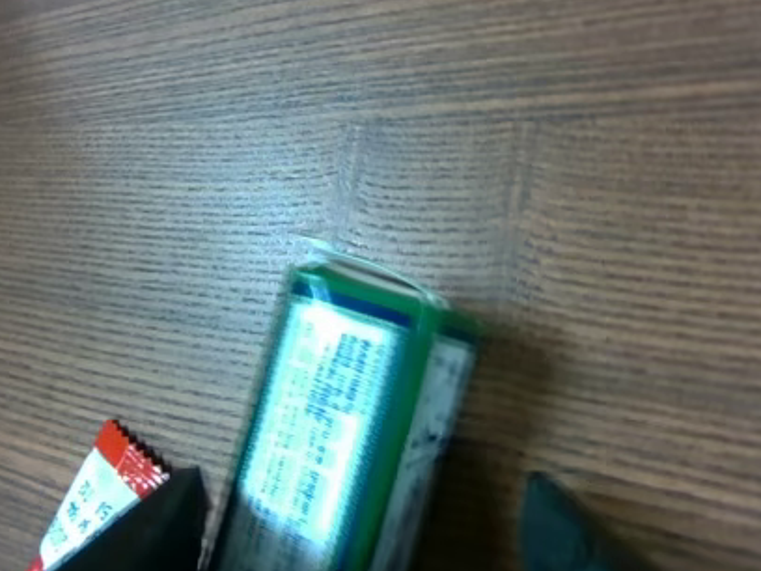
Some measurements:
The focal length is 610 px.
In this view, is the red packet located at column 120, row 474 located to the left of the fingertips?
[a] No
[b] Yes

[b] Yes

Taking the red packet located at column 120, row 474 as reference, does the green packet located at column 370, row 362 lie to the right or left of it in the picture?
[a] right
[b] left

[a] right

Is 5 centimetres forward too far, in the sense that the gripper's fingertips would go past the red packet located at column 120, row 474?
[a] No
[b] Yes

[b] Yes

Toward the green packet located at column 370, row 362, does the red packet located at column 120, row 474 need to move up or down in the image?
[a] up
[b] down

[a] up

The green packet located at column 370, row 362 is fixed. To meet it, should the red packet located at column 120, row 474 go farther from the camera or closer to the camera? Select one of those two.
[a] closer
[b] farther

[a] closer

